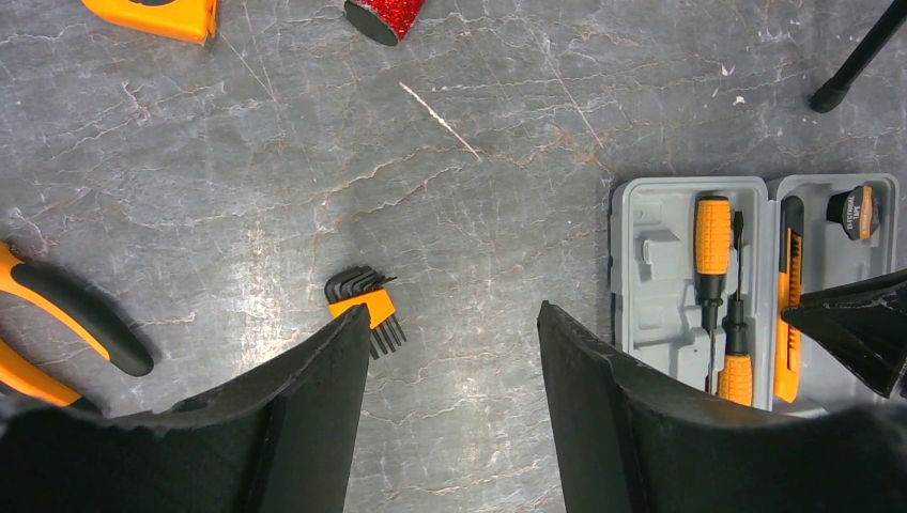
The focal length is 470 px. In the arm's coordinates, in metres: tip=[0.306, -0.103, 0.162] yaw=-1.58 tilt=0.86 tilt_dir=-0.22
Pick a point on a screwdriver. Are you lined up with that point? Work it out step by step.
Screwdriver: at (712, 205)
Where the gripper would land if lowered vertically: (400, 276)
Gap right in the picture: about 0.217 m
Gap up in the picture: about 0.046 m
Picture right, in the arm's axes = (cos(yaw), sin(yaw)) = (cos(-1.58), sin(-1.58)) = (-0.009, -1.000)
Picture up, in the arm's axes = (-sin(yaw), cos(yaw)) = (1.000, -0.009)
Move = gap right * picture right + gap up * picture up = 0.217 * (-0.009, -1.000) + 0.046 * (1.000, -0.009) = (0.044, -0.217) m
Goal = tip + move = (0.306, -0.103) + (0.044, -0.217) = (0.350, -0.320) m
Length of the move = sqrt(0.044^2 + (-0.217)^2) = 0.221 m
Lined up (within 0.02 m)? 0.221 >= 0.02, so no
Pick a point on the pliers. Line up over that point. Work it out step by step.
Pliers: at (39, 285)
Where the gripper would land if lowered vertically: (400, 276)
Gap right in the picture: about -0.185 m
Gap up in the picture: about 0.001 m
Picture right, in the arm's axes = (cos(yaw), sin(yaw)) = (cos(-1.58), sin(-1.58)) = (-0.009, -1.000)
Picture up, in the arm's axes = (-sin(yaw), cos(yaw)) = (1.000, -0.009)
Move = gap right * picture right + gap up * picture up = -0.185 * (-0.009, -1.000) + 0.001 * (1.000, -0.009) = (0.003, 0.185) m
Goal = tip + move = (0.306, -0.103) + (0.003, 0.185) = (0.309, 0.082) m
Length of the move = sqrt(0.003^2 + 0.185^2) = 0.185 m
Lined up before moving (within 0.02 m)? 0.185 >= 0.02, so no
